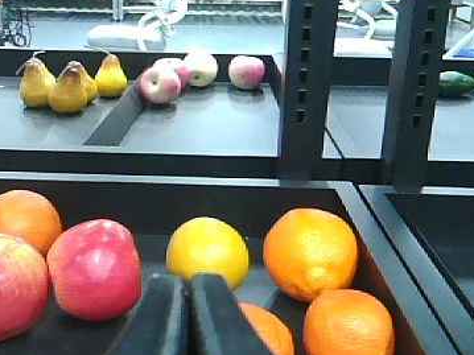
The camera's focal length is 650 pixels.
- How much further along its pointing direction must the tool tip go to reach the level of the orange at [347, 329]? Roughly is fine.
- Roughly 13in.
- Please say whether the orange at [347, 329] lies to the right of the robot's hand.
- Yep.
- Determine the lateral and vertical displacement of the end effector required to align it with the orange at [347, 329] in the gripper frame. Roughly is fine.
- Right by 5in / down by 10in.
